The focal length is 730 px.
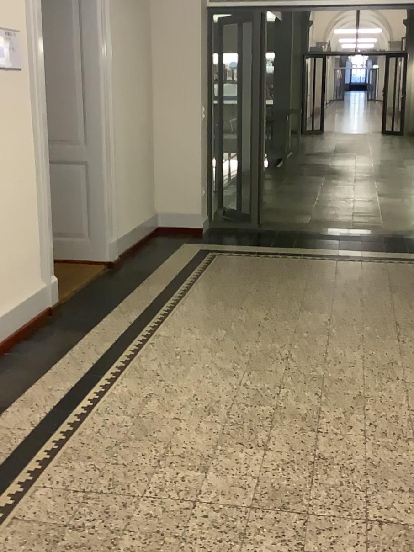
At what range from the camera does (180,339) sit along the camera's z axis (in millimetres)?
4224

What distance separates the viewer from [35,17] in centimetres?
429

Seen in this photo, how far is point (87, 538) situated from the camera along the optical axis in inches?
96.6

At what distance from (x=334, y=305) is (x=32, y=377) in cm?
205

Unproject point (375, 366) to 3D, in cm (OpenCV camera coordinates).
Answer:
(88, 47, 382)

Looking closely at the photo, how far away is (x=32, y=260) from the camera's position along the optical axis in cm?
448

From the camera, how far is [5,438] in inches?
122

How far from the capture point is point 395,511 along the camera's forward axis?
8.46ft

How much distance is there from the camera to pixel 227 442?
3070 millimetres

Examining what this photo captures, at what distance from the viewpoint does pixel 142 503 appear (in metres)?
2.64

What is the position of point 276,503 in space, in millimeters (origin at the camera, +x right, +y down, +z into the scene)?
(245, 804, 2630)

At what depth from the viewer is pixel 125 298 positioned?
493cm

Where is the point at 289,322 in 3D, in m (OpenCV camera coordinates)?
(0.51, 0.28, 4.49)
